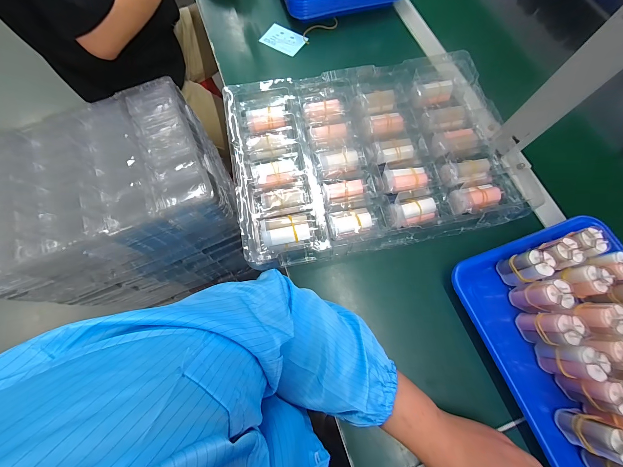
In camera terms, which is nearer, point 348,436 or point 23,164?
point 348,436

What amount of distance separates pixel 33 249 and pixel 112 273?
0.12 m

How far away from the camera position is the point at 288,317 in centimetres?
26.4

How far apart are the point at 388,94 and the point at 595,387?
47.1 centimetres

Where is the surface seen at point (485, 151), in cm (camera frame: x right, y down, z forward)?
(27.5, -13.0, 41.2)

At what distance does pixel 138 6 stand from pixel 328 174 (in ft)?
1.46

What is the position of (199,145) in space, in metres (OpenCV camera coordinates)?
(-0.208, -0.163, 0.485)

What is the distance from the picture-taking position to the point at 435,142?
1.358 feet

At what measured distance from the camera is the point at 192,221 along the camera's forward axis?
1.569ft

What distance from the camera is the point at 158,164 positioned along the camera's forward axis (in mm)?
483

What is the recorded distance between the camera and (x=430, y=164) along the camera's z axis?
1.324ft

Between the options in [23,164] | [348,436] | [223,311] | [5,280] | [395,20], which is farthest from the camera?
[395,20]

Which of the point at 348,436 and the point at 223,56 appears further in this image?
the point at 223,56

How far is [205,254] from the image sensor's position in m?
0.62

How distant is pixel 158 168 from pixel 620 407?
0.71 meters

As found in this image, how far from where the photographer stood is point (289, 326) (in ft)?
0.84

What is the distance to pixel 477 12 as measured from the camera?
1.57 m

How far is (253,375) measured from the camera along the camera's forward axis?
0.20 meters

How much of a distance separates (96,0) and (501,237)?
29.04 inches

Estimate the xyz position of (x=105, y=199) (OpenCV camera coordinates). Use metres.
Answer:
(-0.365, -0.061, 0.464)

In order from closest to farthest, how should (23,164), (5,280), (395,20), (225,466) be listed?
(225,466) < (5,280) < (23,164) < (395,20)

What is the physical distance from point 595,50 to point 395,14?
403 millimetres

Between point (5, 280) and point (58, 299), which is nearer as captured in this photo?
point (5, 280)
